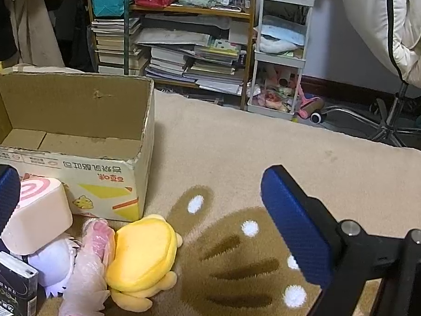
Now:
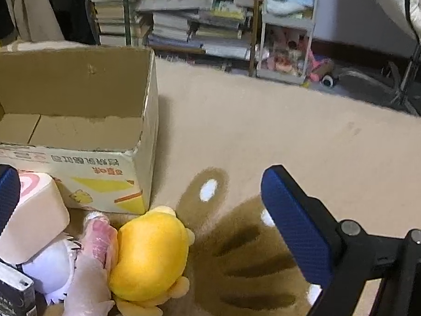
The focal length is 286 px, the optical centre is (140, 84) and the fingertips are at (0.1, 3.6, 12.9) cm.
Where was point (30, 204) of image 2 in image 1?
[40, 203]
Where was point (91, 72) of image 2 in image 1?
[97, 96]
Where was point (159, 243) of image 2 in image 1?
[152, 242]
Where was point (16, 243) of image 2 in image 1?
[26, 235]
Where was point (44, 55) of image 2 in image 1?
[54, 77]
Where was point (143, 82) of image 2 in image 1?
[143, 106]
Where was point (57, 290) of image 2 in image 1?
[57, 283]
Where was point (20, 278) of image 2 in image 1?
[25, 268]
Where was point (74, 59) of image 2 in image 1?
[82, 83]
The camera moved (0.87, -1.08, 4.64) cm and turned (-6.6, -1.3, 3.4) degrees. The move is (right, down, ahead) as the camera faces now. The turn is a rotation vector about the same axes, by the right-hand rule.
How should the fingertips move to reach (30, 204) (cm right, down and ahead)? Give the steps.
Match in image 1: (40, 203)
Lens distortion: large, but it mostly cancels out here
Without the rotation = (40, 203) rotated by (6.6, 1.3, -3.4) degrees = (57, 170)
Parallax in y = 170 - 204 = -34 px
Pixels from centre = 170 - 84 = 86 px
Depth = (focal length * move down - pixels from centre * move ahead) / parallax = (286 * (-1.08) - 86 * 4.64) / (-34) = (-308.88 - 399.04) / (-34) = -707.92 / (-34) = 20.8 cm
Right of the camera ~ -9.0 cm
Down from the camera ~ 9.8 cm
From the fingertips = (right, down, depth) - fingertips = (-9.0, 9.8, 20.8) - (0.1, 3.6, 12.9) = (-9.1, 6.2, 7.9) cm
Between the fingers? no
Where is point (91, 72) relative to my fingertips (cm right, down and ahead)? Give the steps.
Match in image 1: (97, 96)
Lens distortion: small
Without the rotation = (97, 96) rotated by (6.6, 1.3, -3.4) degrees = (103, 65)
Parallax in x = 103 - 91 = 12 px
Pixels from centre = 103 - 140 = -37 px
Depth = (focal length * move right - pixels from centre * move ahead) / parallax = (286 * 0.87 - (-37) * 4.64) / 12 = (248.82 - (-171.68)) / 12 = 420.5 / 12 = 35.0 cm
Right of the camera = (x - centre x) * depth / focal length = (91 - 140) * 35.0 / 286 = -6.0 cm
Down from the camera = (y - centre y) * depth / focal length = (72 - 84) * 35.0 / 286 = -1.5 cm
From the fingertips = (right, down, depth) - fingertips = (-6.0, -1.5, 35.0) - (0.1, 3.6, 12.9) = (-6.1, -5.1, 22.1) cm
Between the fingers? no
